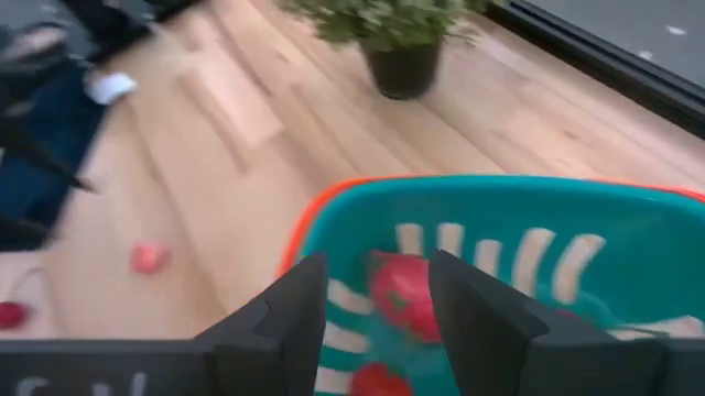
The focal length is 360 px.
[INFO] vertical error from the gripper's centerline to the red tomato-like toy near <400, 289>, wrist view: Down: 74 millimeters
[INFO] gripper approach offset of the red tomato-like toy near <400, 289>: 92 millimeters
[INFO] fingertip-to-red tomato-like toy near <400, 289> lateral offset: Right: 21 millimeters
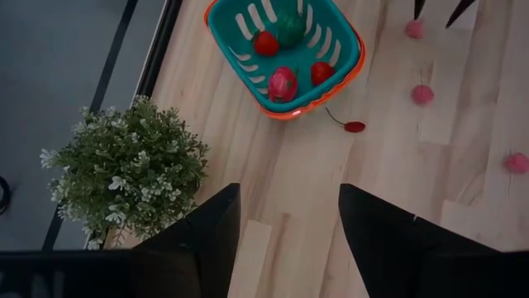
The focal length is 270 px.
[INFO] vertical error from the gripper's centerline to the red tomato-like toy near <322, 70>, wrist view: Up: 31 millimeters
[INFO] gripper approach offset of the red tomato-like toy near <322, 70>: 343 millimeters
[INFO] fingertip-to-red tomato-like toy near <322, 70> lateral offset: Right: 77 millimeters
